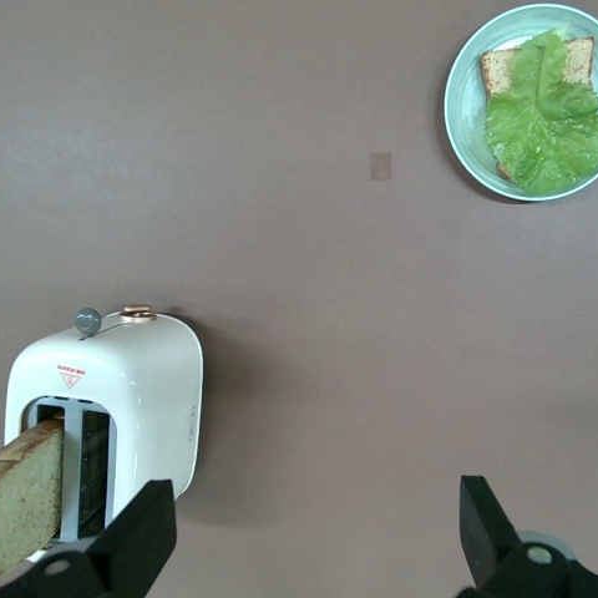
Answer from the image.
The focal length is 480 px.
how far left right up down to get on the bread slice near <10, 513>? 10.5 inches to the left, 5.0 inches down
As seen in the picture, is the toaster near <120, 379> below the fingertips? no
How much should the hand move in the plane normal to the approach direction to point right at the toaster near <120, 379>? 7.6 inches to the left, 1.1 inches down
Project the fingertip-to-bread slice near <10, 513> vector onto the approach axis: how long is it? 8.4 inches
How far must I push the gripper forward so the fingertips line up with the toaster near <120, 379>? 10.2 inches
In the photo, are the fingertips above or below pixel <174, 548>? above
